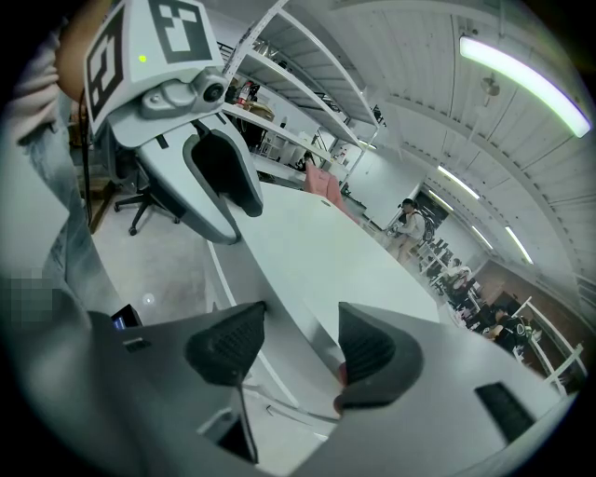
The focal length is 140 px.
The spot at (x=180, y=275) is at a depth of 75.7 cm.
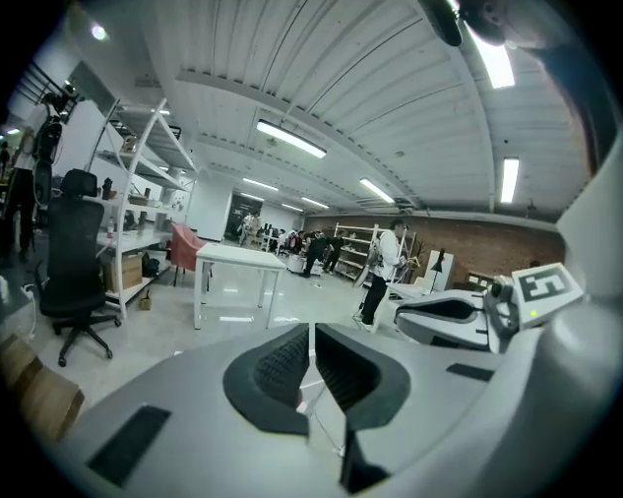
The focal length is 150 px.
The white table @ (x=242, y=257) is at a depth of 130.6 cm.
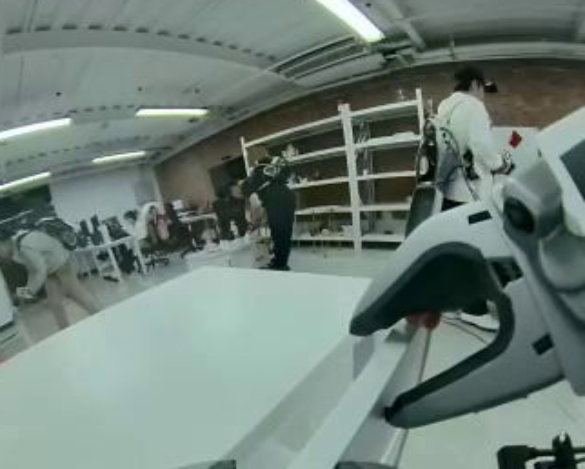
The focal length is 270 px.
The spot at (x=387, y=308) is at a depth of 16.2 cm.
